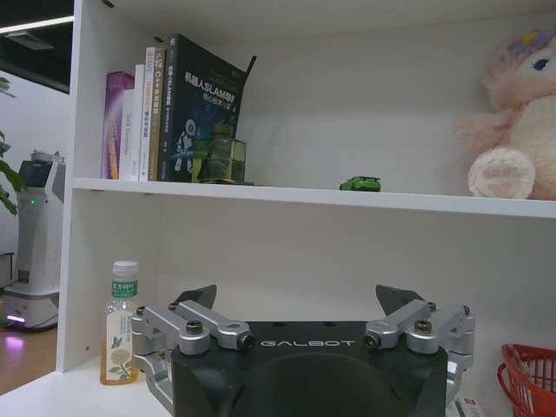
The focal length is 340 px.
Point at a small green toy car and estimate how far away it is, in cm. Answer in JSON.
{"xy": [358, 182], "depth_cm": 46.8}
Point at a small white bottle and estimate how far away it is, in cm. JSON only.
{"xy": [118, 371], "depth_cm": 56.8}
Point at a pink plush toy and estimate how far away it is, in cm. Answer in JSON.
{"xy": [514, 138], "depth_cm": 47.5}
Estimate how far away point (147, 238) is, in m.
0.776
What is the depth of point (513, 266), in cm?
57.4
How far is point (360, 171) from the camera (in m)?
0.660
